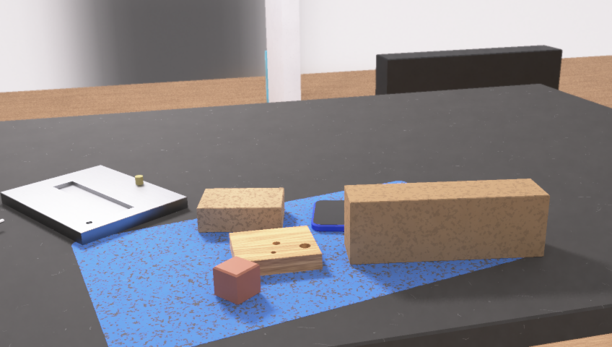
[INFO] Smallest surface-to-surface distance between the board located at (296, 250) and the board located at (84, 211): 12.2 cm
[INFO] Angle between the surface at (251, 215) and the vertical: 0 deg
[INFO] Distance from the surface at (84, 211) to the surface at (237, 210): 18.0 cm
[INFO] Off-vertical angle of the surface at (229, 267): 89 deg
